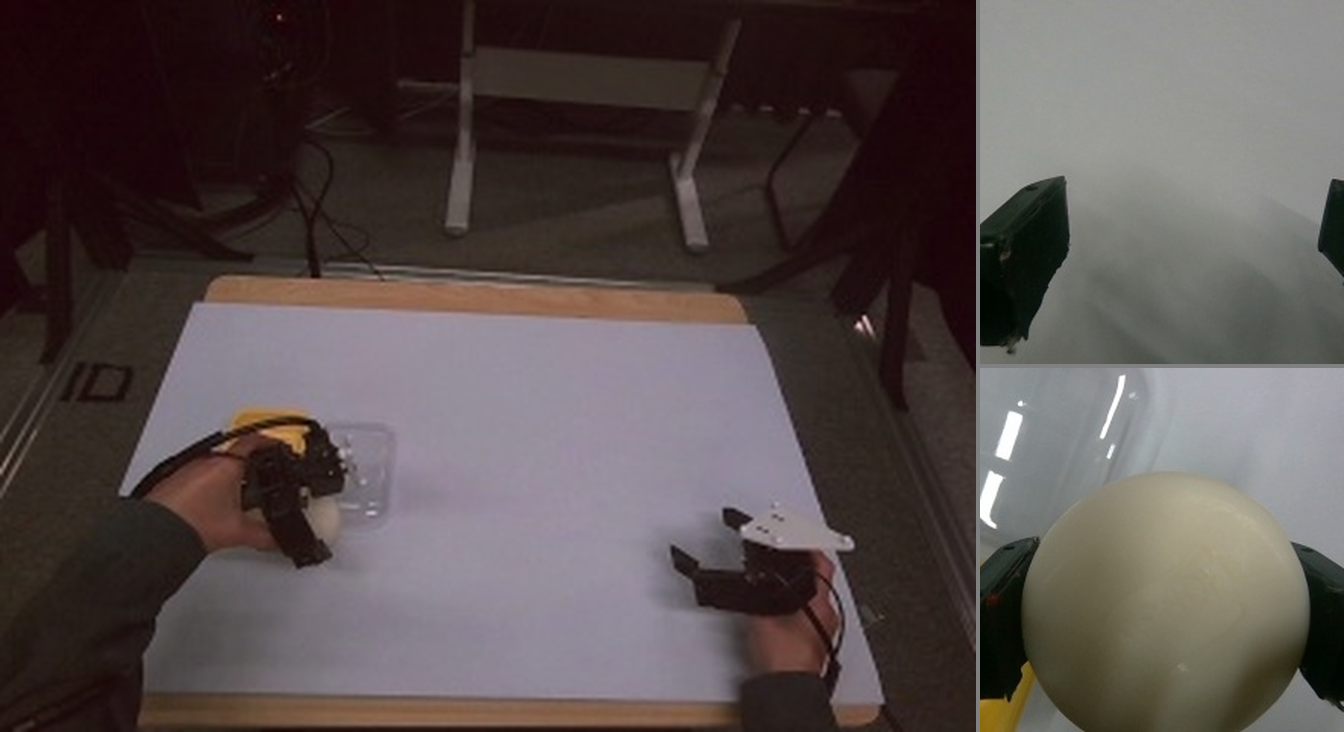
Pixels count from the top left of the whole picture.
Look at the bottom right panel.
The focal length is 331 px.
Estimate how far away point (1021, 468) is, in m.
0.147
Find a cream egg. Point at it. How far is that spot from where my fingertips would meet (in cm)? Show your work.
Where the fingertips would meet: pixel (1150, 571), depth ~ 11.4 cm
Cream egg: pixel (1165, 606), depth ~ 6.9 cm
Ahead = object depth - fingertip depth = 6.9 - 11.4 = -4.5 cm
Right of the fingertips ~ -0.1 cm
Down from the fingertips ~ 0.4 cm
Total distance = sqrt(ahead**2 + right**2 + down**2) = sqrt((-4.5)**2 + (-0.1)**2 + 0.4**2) = 4.5 cm
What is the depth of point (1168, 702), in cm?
7.1
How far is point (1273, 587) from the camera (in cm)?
7.1
